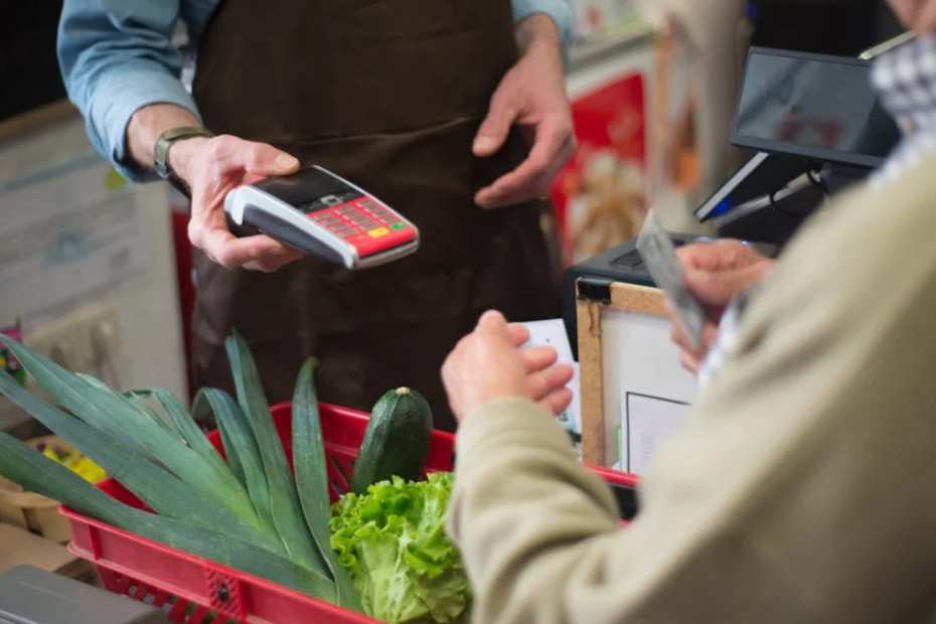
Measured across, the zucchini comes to 0.06 m.
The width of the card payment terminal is 0.07 m.
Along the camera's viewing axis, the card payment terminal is 1.59 m out.
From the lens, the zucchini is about 1.69 m away.
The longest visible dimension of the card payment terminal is 0.17 m.
